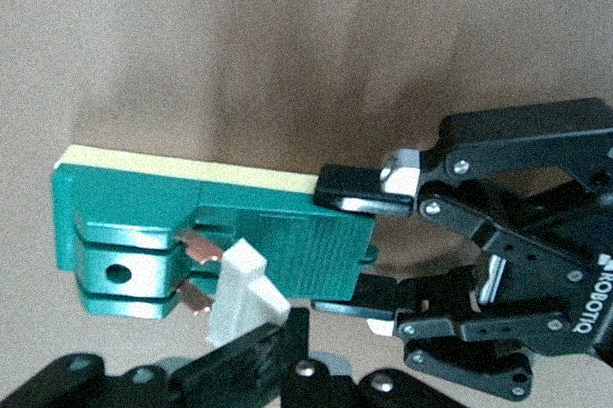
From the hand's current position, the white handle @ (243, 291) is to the left.
